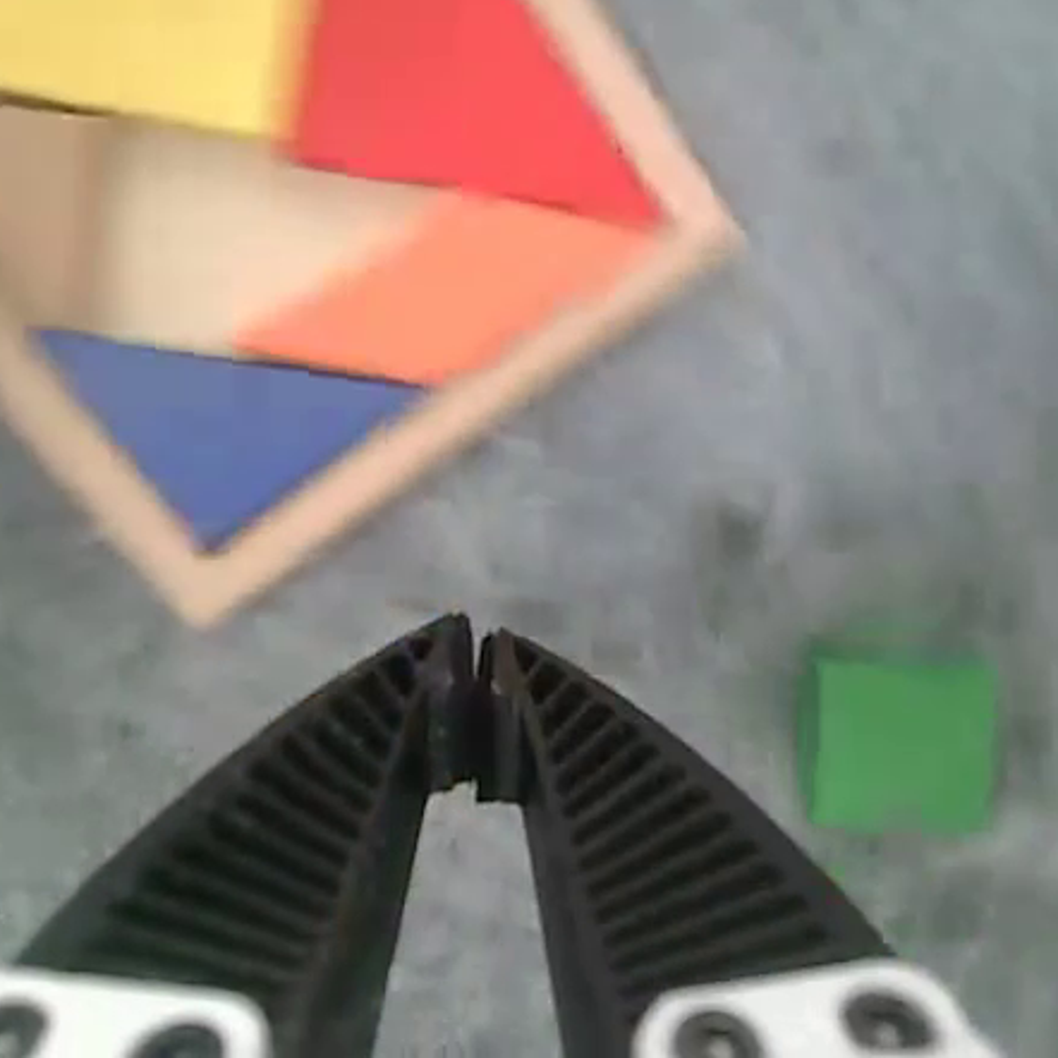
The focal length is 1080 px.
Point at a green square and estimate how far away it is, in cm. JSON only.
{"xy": [901, 738], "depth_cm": 21.5}
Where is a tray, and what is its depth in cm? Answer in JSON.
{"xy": [216, 580], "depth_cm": 19.8}
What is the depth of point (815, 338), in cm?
21.1
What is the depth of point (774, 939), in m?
0.08
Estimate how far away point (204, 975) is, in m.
0.08
